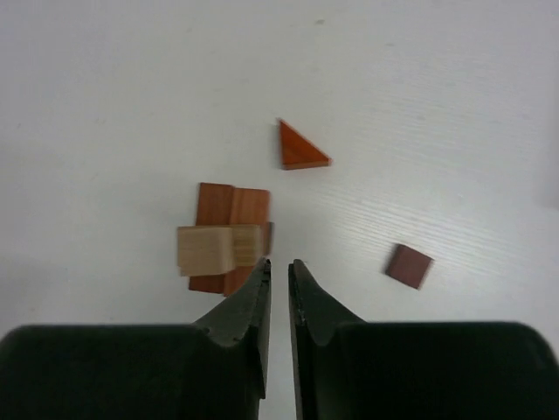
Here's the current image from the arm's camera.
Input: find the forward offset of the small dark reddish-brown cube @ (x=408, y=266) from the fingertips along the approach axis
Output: 7.8 cm
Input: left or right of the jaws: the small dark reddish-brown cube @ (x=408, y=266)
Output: right
